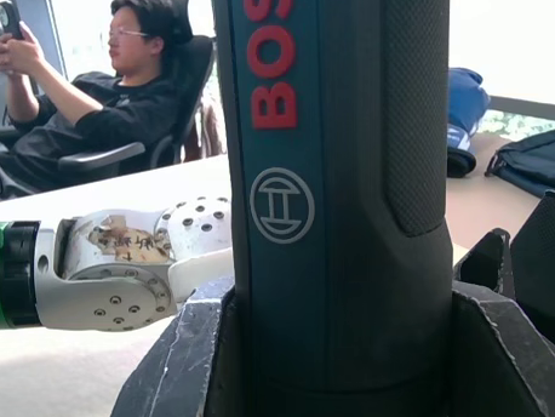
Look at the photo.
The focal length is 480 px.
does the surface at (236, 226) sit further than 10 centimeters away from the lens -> no
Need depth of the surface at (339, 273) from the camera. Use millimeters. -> 70 millimeters
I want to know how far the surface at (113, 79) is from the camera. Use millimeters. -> 1458 millimeters
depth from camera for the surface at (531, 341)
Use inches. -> 2.5 inches
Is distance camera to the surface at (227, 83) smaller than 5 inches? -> yes
